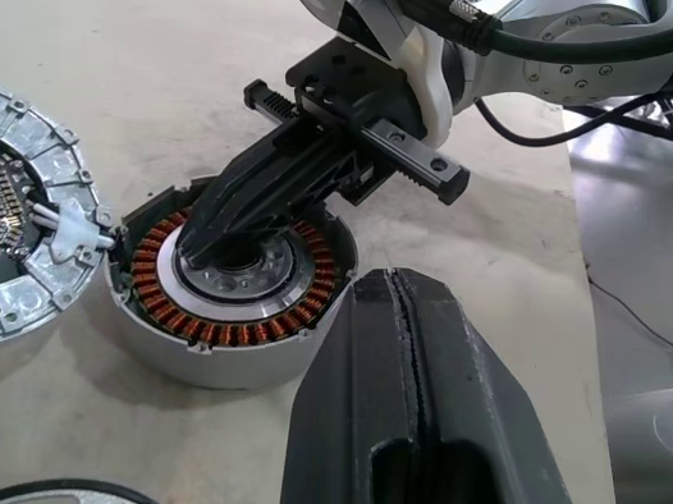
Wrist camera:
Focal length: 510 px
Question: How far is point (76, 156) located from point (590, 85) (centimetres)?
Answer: 20.8 cm

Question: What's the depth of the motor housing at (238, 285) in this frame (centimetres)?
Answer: 17.8 cm

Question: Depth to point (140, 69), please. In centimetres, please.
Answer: 27.1 cm

